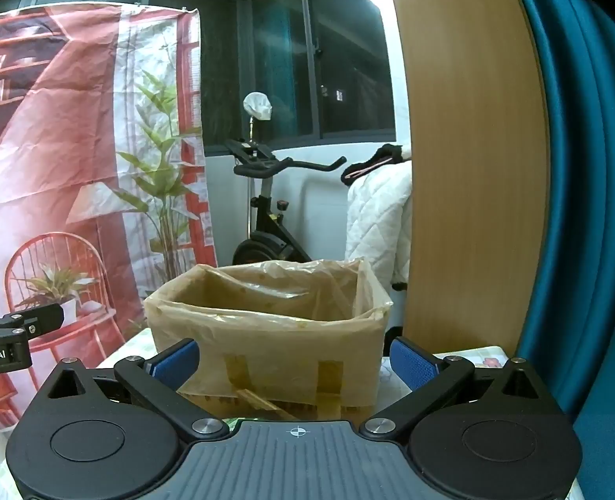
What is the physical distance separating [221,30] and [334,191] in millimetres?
1408

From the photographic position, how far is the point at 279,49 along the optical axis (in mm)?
1623

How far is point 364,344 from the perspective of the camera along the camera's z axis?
11.71 inches

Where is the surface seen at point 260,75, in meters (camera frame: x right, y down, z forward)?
(-0.312, -1.208, 1.759)

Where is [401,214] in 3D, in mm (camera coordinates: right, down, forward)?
(273, -105, 818)

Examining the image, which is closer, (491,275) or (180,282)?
(180,282)

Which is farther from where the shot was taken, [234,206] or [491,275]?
[234,206]

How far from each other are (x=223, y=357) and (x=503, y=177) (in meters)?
0.599

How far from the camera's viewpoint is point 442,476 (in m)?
0.036

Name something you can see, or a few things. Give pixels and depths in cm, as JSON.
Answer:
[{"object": "translucent tan plastic bag", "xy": [268, 342], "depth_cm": 30.8}]

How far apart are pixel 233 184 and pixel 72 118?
43.54 inches

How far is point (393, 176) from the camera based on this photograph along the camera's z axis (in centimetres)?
83.7

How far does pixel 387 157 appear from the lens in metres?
0.959

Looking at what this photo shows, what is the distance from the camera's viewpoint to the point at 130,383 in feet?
0.216

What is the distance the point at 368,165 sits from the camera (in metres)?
1.072

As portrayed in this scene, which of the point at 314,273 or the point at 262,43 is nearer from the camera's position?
the point at 314,273

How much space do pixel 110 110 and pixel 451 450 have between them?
1195 mm

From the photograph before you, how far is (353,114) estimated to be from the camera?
56.74 inches
